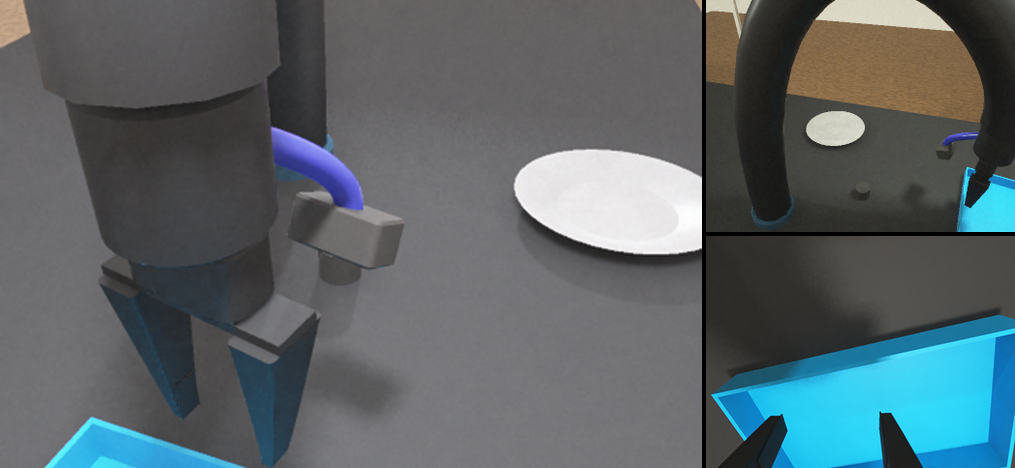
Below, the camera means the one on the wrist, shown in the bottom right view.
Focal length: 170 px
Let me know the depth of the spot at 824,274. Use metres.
0.124 metres
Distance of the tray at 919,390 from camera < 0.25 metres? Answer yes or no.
yes
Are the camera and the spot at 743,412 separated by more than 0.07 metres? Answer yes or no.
yes
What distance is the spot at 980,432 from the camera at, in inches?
7.2 inches
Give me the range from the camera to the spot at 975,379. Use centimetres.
15.6 centimetres
